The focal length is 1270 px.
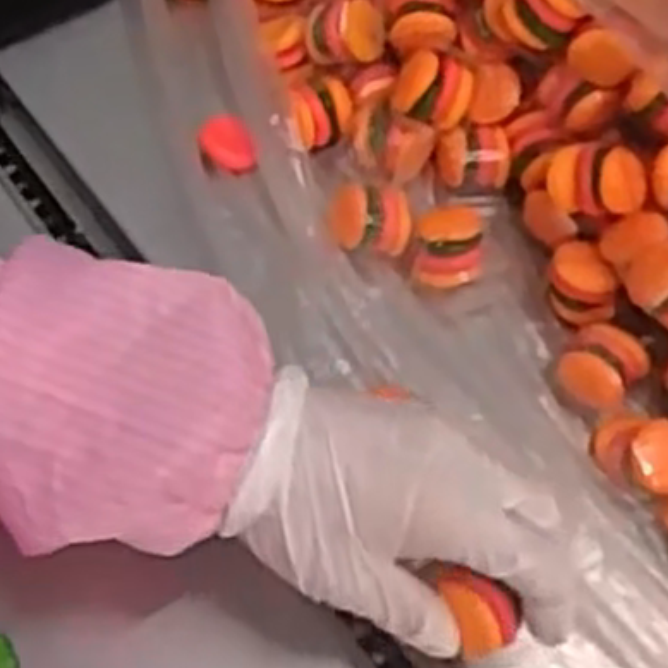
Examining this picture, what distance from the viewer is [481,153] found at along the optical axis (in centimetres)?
57.5

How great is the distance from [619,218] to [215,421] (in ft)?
0.746

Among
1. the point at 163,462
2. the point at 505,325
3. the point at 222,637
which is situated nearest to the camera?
the point at 163,462

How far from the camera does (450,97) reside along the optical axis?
56.8 centimetres

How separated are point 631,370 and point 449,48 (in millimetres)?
158

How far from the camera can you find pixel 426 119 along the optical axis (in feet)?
1.864

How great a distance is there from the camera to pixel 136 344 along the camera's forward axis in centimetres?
40.6

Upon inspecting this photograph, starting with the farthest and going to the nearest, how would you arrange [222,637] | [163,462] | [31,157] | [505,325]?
[31,157], [505,325], [222,637], [163,462]

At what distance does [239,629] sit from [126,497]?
123 millimetres

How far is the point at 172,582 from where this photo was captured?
0.498 meters

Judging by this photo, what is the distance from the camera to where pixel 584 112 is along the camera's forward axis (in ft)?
1.828

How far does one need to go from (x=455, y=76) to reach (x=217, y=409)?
235 mm

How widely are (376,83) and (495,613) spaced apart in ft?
0.832

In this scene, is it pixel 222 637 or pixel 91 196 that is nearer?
pixel 222 637

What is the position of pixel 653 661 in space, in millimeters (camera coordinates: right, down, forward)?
(115, 118, 495)

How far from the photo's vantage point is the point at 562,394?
0.553 metres

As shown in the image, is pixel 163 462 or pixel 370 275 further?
pixel 370 275

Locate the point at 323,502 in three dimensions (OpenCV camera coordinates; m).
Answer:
(-0.004, 0.054, 0.419)

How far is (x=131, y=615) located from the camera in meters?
0.491

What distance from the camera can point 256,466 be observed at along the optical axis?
40.6 cm

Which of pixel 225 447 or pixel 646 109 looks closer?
pixel 225 447

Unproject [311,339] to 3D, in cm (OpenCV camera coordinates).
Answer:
(-1.0, 0.2, 54.4)

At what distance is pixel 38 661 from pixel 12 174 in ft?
0.828
